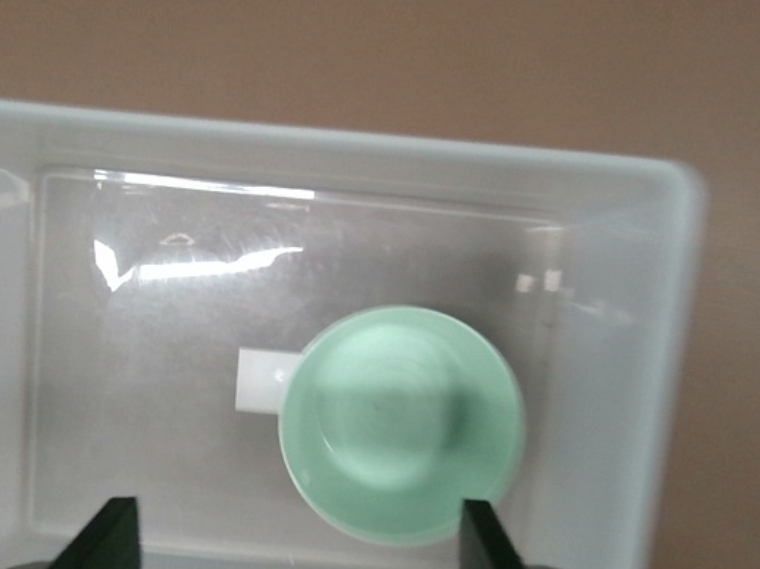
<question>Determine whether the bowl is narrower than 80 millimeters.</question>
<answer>no</answer>
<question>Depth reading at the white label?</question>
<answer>about 326 millimeters</answer>
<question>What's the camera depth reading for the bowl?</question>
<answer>about 330 millimeters</answer>
